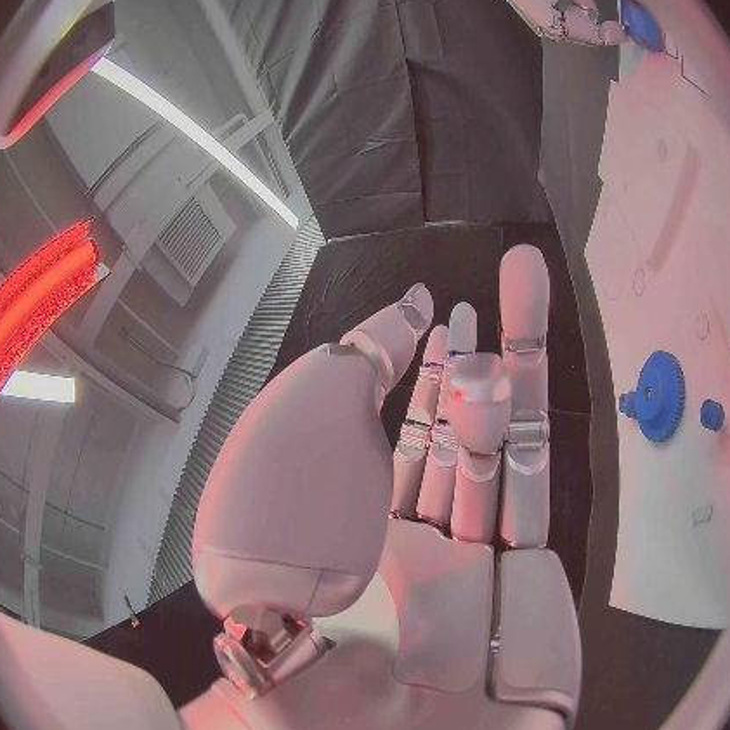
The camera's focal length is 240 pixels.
So which is further, pixel (290, 319) or pixel (406, 149)?
Options: pixel (406, 149) | pixel (290, 319)

pixel (290, 319)

So which is further, pixel (453, 129) or pixel (384, 208)?
Options: pixel (384, 208) | pixel (453, 129)

pixel (384, 208)

So which is further, pixel (274, 325) or pixel (545, 233)?
Options: pixel (545, 233) | pixel (274, 325)

pixel (274, 325)

From the camera, how far is pixel (408, 167)?
Options: 38cm | 23cm | 62cm | 103cm

103cm

